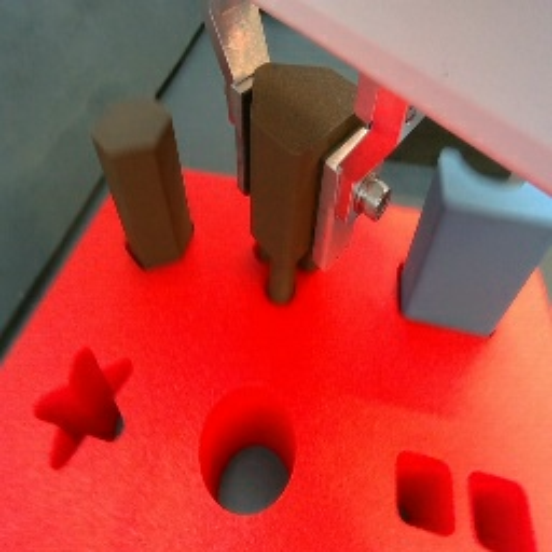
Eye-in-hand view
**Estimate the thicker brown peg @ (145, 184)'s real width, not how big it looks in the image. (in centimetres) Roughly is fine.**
approx. 3cm

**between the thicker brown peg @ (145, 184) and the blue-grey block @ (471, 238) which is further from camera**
the thicker brown peg

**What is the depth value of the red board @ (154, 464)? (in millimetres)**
approx. 121mm

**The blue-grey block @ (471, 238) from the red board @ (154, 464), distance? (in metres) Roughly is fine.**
approx. 0.13m

